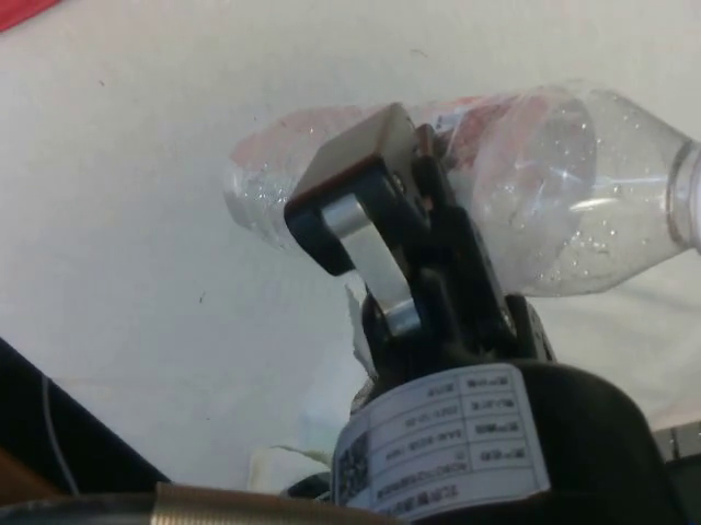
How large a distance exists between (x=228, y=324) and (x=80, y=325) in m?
0.158

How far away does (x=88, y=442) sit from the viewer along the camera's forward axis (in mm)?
942

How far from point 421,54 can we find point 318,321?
318mm

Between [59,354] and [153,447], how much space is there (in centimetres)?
19.8

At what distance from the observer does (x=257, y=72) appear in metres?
0.545

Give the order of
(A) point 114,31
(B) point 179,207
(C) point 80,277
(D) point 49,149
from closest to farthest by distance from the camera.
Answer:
(A) point 114,31
(D) point 49,149
(B) point 179,207
(C) point 80,277

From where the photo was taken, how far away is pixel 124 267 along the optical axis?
2.220 feet

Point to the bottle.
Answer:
(570, 208)

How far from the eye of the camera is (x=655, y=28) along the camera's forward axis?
53.2 centimetres

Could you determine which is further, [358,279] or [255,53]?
[358,279]

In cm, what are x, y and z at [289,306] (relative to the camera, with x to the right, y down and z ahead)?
(-6.8, 3.5, 72.2)

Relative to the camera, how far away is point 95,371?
77.9 centimetres

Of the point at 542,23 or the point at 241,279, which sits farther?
the point at 241,279

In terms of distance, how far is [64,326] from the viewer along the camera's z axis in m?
0.729

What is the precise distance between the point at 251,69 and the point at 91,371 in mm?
427

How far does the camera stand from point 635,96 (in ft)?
1.877

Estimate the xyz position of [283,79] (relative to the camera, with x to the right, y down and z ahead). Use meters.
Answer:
(-0.057, -0.161, 0.549)

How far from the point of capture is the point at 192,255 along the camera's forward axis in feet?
2.196
